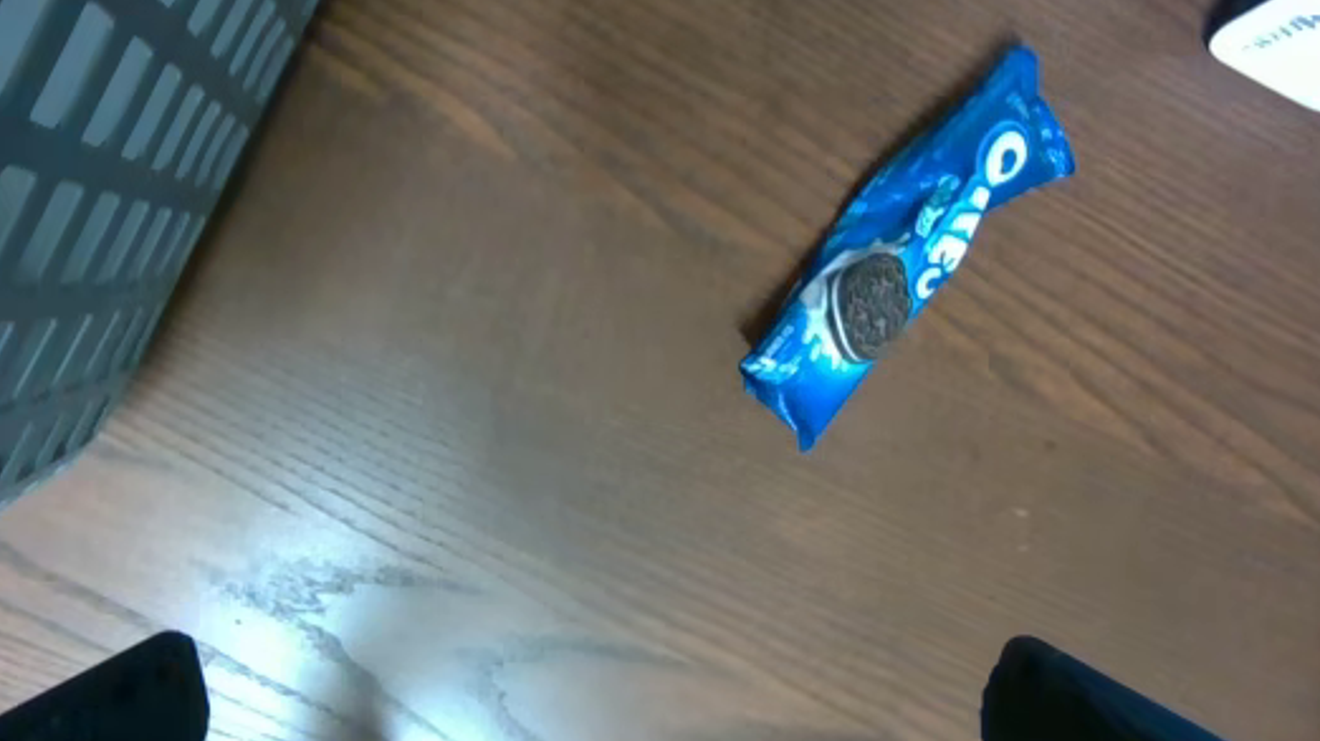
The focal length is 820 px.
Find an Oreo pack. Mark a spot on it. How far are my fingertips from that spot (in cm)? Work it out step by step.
Where the fingertips would meet: at (580, 682), depth ≈ 9.5 cm
Oreo pack: at (992, 153), depth ≈ 33.7 cm
Forward = object depth − fingertip depth = 33.7 − 9.5 = 24.2 cm
Right of the fingertips ≈ 16.8 cm
Down from the fingertips ≈ -13.2 cm
Total distance = √(forward² + right² + down²) = √(24.2² + 16.8² + (-13.2)²) = 32.3 cm
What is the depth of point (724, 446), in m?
0.38
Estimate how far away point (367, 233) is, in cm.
35.2
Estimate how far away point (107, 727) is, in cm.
8.1
